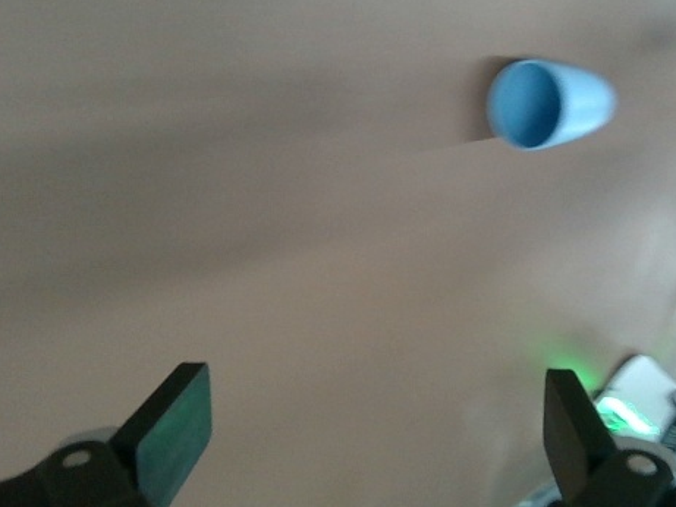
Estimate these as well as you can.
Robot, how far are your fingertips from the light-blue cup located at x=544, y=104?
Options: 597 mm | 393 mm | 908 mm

393 mm

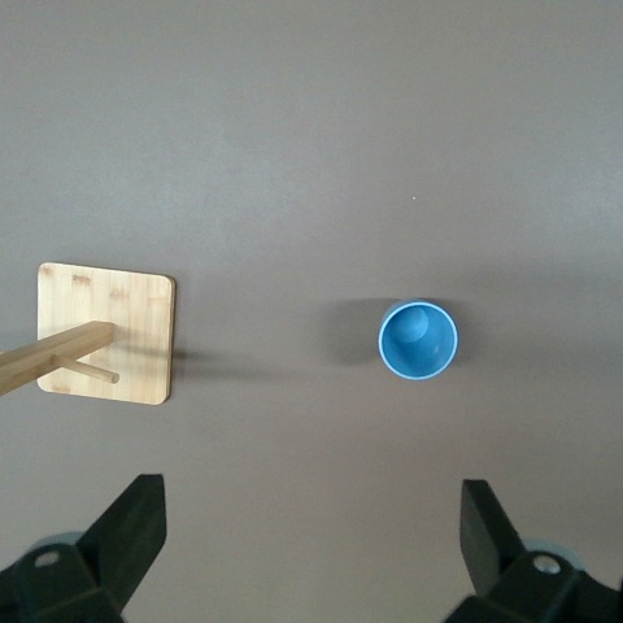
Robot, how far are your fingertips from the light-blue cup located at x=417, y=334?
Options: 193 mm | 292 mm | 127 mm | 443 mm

443 mm

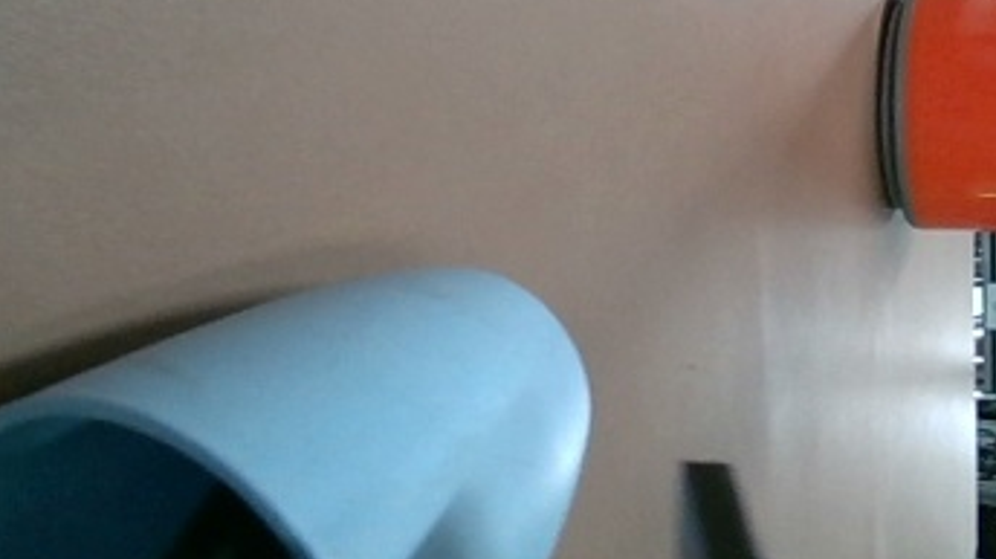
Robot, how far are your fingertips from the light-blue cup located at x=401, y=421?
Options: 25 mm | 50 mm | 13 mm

25 mm

